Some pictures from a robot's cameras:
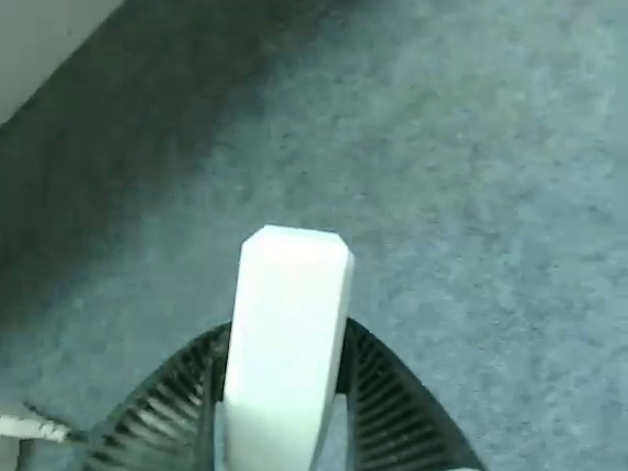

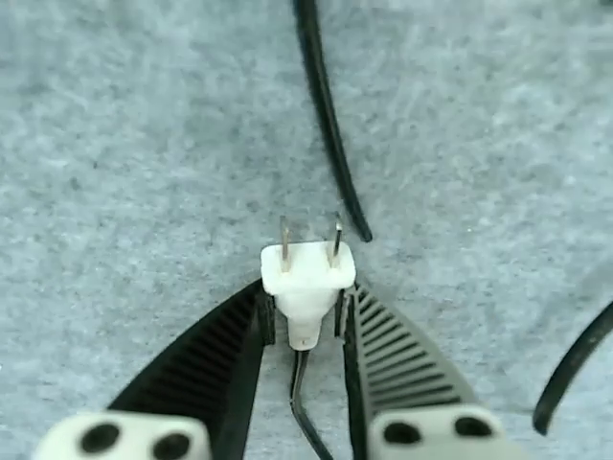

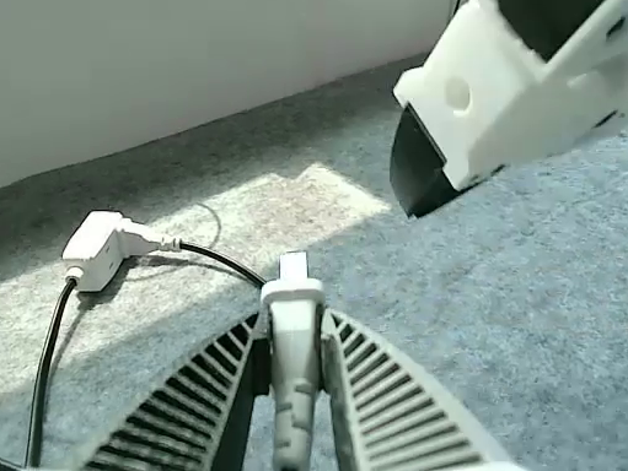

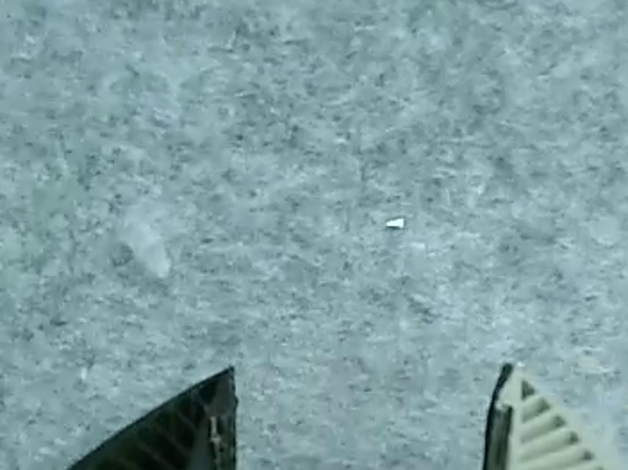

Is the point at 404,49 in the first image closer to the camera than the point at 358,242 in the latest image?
No.
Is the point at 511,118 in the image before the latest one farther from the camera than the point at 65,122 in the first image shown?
No.
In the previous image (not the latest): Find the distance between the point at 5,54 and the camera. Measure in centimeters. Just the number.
38.4
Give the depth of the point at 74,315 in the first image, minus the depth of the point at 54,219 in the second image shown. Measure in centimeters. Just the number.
18.3
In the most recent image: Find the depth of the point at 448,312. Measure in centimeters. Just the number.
15.0
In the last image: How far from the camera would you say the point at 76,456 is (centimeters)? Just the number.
16.2
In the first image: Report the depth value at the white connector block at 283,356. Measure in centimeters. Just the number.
10.7
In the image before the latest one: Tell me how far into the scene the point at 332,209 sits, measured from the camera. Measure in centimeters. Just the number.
38.5
